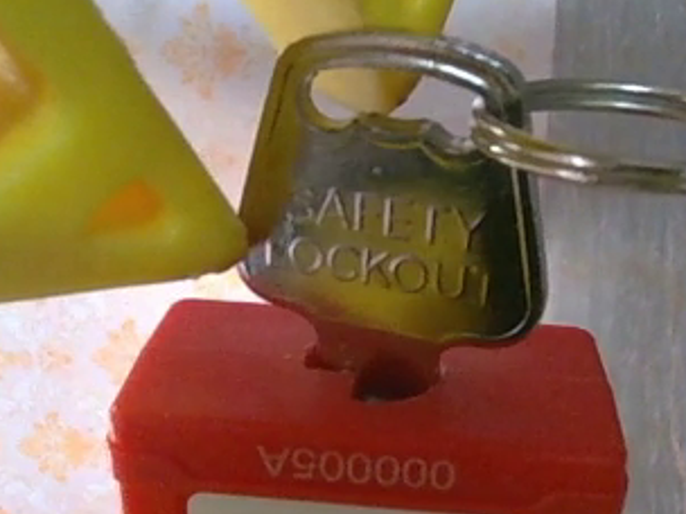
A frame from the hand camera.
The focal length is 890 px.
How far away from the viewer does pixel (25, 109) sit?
Its depth is about 1.9 in.
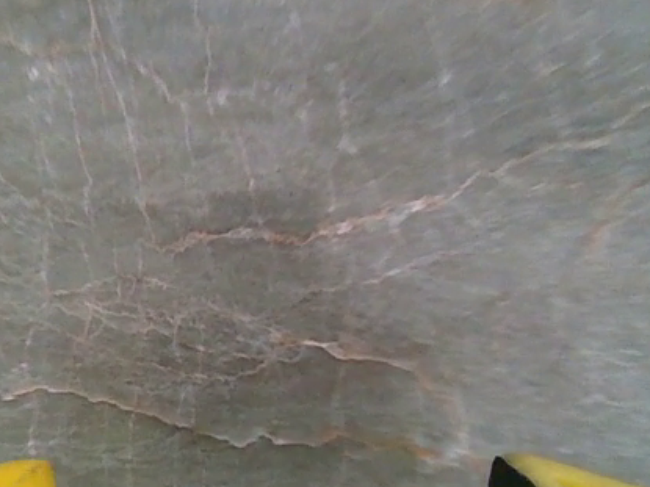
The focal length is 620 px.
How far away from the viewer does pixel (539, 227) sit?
Its depth is about 5.3 in.
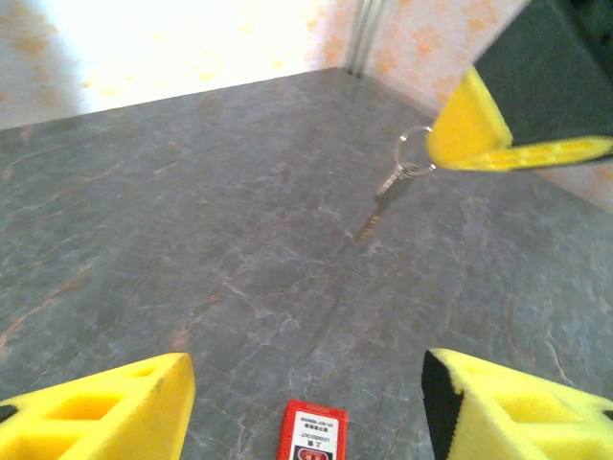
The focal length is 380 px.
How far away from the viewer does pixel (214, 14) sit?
Its depth is about 20.3 in.
